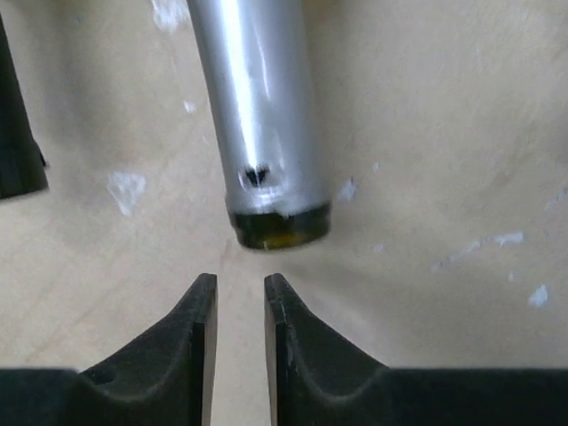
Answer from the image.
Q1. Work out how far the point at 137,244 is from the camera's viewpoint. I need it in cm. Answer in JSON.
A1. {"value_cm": 19.5}

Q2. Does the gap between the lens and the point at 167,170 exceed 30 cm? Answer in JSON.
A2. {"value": false}

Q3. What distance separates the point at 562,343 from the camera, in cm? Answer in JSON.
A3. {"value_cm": 16.9}

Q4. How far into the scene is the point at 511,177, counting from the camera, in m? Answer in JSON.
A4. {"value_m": 0.163}

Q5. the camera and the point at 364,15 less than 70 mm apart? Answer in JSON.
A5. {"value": false}

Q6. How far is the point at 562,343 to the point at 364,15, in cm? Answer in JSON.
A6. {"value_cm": 12.5}

